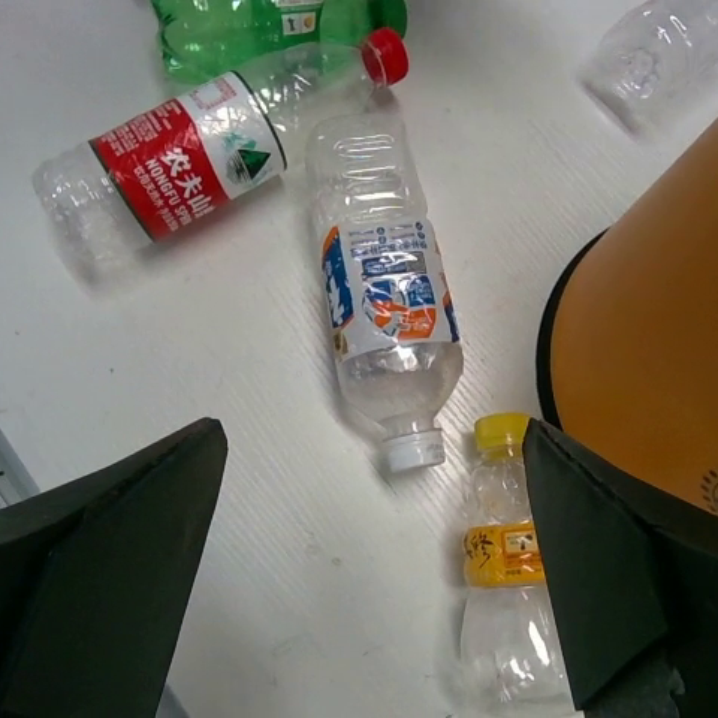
Which direction, right or left, gets the yellow-capped bottle at (512, 664) over to the red cap at (383, 48)? left
Where is the yellow-capped bottle at (512, 664) vertically in the frame compared to the red cap at (383, 48), up or down? down
Please say whether the green bottle at (207, 36) appears left or right of the yellow-capped bottle at (512, 664) in the photo. left
Going by the picture alone, is the yellow-capped bottle at (512, 664) up or down from the green bottle at (207, 36)? One word. down
